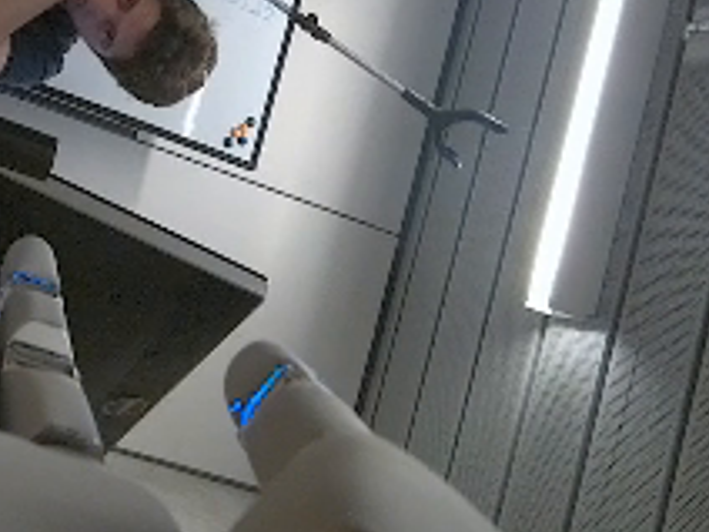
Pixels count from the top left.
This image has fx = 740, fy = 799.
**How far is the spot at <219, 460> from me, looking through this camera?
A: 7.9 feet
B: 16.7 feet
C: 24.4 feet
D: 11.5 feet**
A

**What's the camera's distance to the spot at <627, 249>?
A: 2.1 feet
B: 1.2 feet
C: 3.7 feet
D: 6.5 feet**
D

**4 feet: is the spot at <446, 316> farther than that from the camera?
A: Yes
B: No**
A

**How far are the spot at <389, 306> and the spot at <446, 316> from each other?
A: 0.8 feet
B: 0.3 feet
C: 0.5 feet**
A

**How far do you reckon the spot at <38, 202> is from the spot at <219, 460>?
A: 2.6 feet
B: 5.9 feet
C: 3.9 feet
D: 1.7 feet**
B

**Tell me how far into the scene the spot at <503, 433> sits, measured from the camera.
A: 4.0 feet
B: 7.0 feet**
B

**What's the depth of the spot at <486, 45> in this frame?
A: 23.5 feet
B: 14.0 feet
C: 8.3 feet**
C

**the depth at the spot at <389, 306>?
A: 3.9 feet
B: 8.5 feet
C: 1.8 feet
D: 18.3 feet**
B

